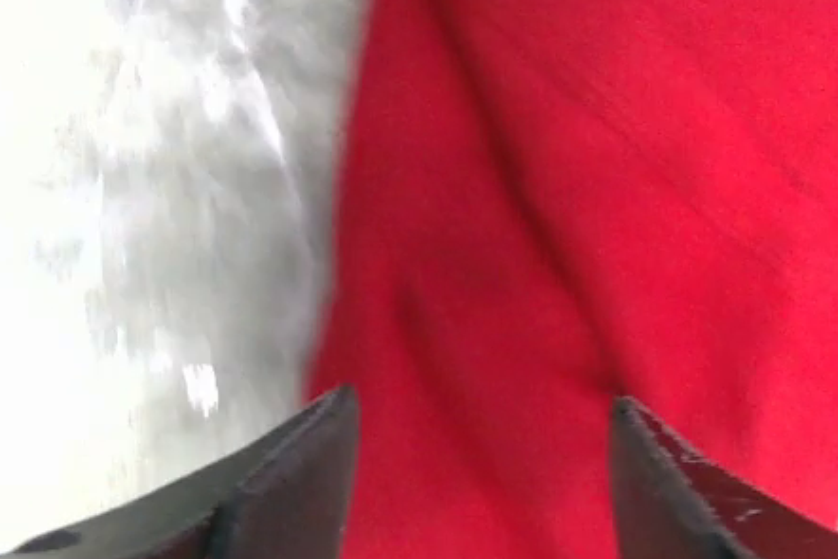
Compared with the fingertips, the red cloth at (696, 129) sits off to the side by 5.8 centimeters right.
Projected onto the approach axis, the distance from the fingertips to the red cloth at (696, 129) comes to 9.8 centimeters.
